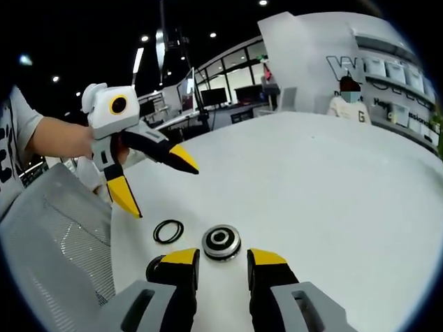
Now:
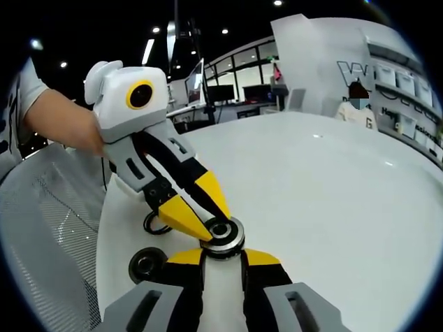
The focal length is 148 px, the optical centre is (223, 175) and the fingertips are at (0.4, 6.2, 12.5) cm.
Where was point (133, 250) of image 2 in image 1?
[148, 260]
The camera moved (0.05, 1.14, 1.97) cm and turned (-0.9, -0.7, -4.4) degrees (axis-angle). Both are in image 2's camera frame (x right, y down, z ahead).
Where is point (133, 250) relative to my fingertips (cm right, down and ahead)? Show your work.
Match in image 1: (148, 260)
Lens distortion: too large to triangulate
Depth by eye ≈ 13.1 cm
Right of the camera ≈ -10.3 cm
Down from the camera ≈ 8.6 cm
Offset = (right, down, depth) − fingertips = (-10.3, 8.6, 13.1) − (0.4, 6.2, 12.5) = (-10.7, 2.4, 0.6) cm
Between the fingers? no
